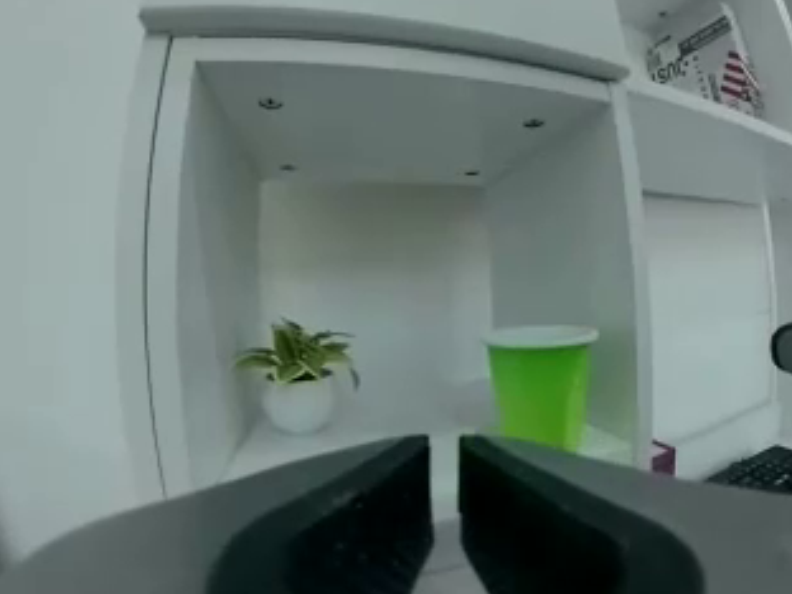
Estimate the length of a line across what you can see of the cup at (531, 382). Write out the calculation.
Actual size ≈ 5.8 cm
Edge pixels: (490, 377), (588, 391)
Size in pixels = √((588 - 490)² + (391 - 377)²) = 99 px
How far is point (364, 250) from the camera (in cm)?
45.4
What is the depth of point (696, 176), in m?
0.475
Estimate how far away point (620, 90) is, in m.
0.240
